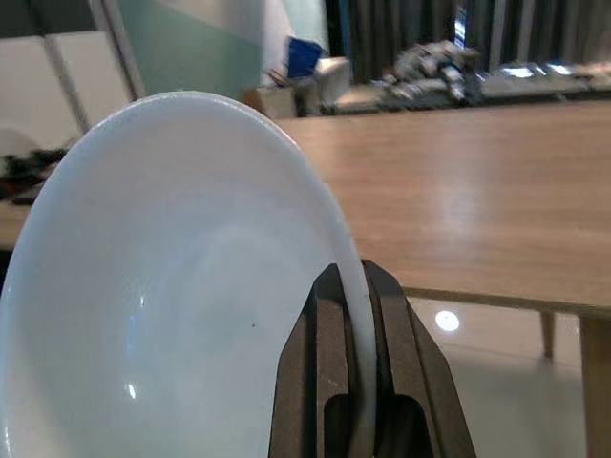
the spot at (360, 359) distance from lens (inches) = 2.9
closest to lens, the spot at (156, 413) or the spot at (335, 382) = spot at (335, 382)
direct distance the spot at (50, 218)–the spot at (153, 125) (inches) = 2.4
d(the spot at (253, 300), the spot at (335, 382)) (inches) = 2.8
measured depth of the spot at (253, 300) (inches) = 5.1
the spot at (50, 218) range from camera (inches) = 5.3
